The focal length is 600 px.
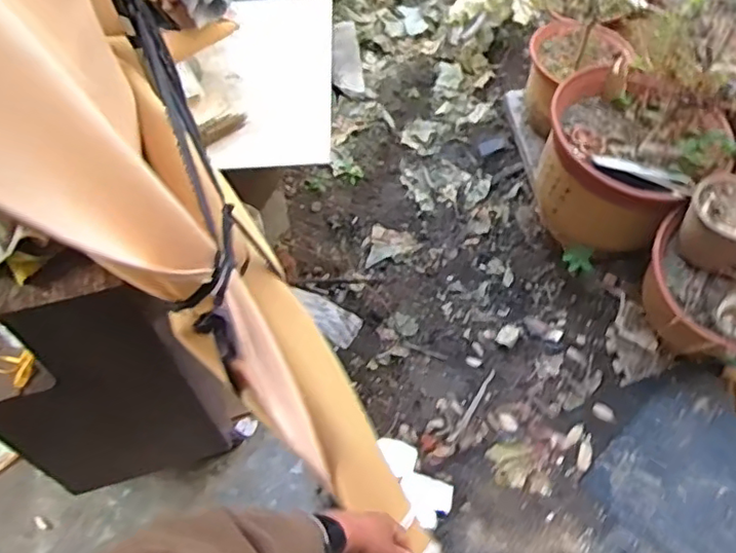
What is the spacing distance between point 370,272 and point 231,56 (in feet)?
2.660

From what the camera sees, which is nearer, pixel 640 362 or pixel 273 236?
pixel 640 362

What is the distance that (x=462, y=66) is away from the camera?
2752mm

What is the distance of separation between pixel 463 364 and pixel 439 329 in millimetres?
145

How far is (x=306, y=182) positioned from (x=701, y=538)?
63.77 inches

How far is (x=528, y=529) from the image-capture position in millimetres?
1498

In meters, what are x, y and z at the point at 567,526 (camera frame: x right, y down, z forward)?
(0.503, 0.631, 1.485)

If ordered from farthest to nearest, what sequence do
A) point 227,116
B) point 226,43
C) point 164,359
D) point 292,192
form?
1. point 292,192
2. point 226,43
3. point 227,116
4. point 164,359

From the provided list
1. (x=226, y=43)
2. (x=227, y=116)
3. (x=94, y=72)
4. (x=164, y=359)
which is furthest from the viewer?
(x=226, y=43)

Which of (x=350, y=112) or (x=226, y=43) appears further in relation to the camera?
(x=350, y=112)

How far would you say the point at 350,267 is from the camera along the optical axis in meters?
2.044

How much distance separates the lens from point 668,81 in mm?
1520

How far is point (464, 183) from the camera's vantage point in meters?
2.320

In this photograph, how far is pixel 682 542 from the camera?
141.3 centimetres

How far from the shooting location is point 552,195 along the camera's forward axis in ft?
5.678

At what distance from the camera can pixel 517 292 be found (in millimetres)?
1963

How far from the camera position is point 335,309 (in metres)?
1.912

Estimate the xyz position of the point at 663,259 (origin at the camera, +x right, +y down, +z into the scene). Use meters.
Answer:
(0.781, -0.045, 1.539)

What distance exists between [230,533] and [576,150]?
1.446 metres

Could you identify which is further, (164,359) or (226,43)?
(226,43)

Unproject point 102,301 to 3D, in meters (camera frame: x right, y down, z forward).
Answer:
(-0.538, 0.051, 1.259)

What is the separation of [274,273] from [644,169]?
1109 millimetres

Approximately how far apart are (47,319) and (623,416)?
4.660 feet
